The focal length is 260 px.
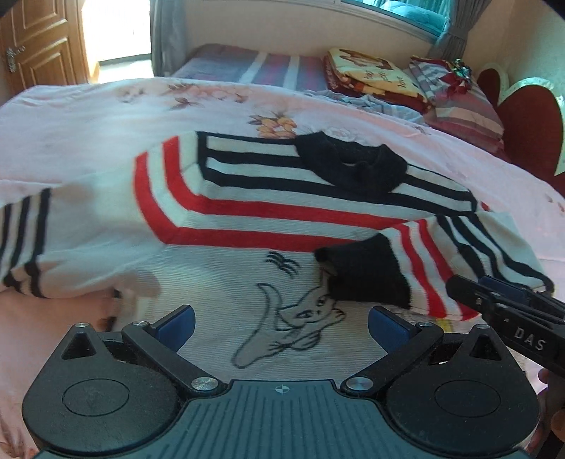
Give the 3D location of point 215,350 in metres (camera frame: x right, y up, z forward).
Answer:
(-0.050, -0.078, 0.180)

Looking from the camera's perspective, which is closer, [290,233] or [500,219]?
[290,233]

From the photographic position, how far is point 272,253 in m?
0.232

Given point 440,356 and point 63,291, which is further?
point 63,291

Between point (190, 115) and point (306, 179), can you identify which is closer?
point (306, 179)

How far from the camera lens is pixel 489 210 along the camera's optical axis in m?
0.329

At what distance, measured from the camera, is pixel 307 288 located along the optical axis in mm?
218

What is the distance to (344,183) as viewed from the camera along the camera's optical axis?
30.0 cm

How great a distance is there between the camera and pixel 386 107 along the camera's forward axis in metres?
0.877

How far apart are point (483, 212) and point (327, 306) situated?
0.279 meters

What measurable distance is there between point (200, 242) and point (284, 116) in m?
0.252

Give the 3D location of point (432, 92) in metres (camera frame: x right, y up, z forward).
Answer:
(0.783, 0.803, 1.056)

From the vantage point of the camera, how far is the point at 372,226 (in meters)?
0.269

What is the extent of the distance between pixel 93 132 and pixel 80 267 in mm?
256

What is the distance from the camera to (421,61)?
3.905 ft

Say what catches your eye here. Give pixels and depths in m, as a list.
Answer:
- pink bedspread (88, 117): 0.326 m
- small white sweater (247, 219): 0.248 m
- black collar (353, 166): 0.311 m
- cartoon drawing (293, 325): 0.199 m

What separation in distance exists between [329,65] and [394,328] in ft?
5.086

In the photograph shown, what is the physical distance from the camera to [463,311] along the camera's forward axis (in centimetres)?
21.2
